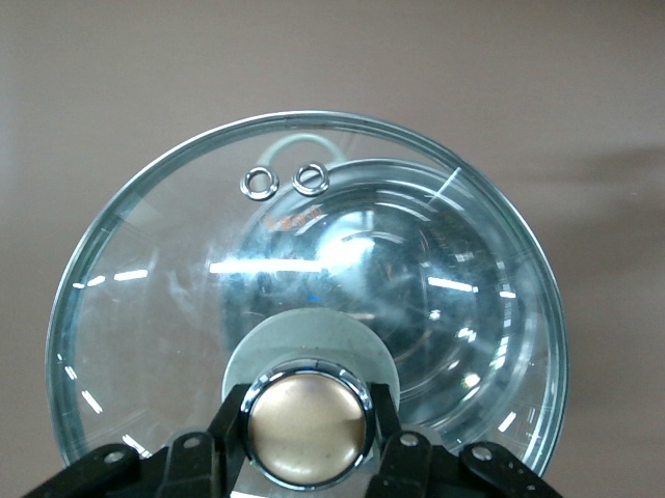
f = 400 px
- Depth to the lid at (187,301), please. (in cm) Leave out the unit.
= 18.6
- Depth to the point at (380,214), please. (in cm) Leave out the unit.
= 18.4
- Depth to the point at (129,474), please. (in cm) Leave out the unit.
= 10.4
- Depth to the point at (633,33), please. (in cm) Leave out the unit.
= 41.8
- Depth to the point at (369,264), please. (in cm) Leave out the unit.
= 18.8
